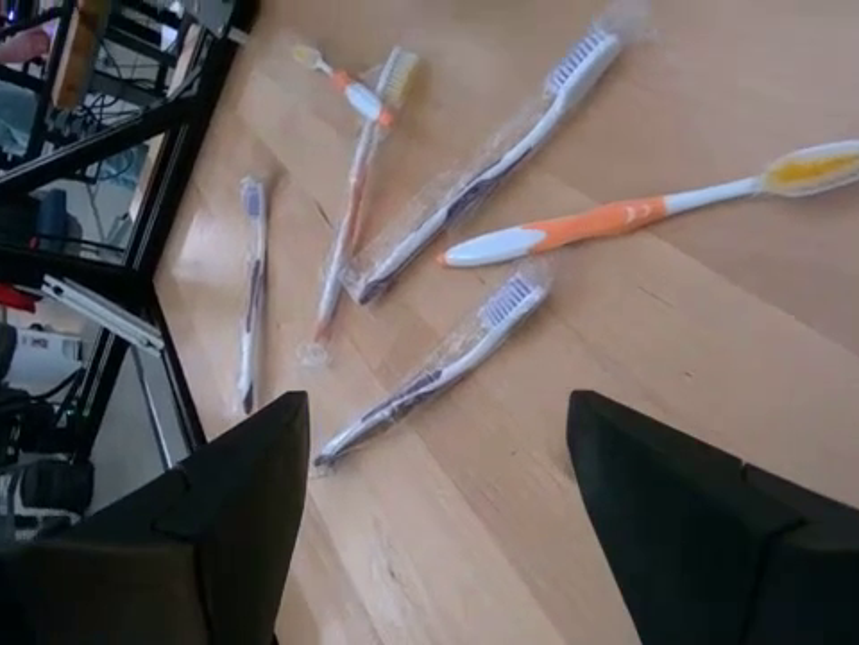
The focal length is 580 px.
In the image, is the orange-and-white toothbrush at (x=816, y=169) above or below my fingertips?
Above.
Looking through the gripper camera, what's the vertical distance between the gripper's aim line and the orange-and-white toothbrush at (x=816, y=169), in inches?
Up by 1.5 inches.
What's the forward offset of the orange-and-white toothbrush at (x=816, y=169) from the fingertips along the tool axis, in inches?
Approximately 3.0 inches.
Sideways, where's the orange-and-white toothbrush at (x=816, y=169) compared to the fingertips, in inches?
Right by 4.4 inches.
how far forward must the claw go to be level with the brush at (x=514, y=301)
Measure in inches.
Approximately 5.5 inches.
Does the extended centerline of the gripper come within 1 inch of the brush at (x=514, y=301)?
No.
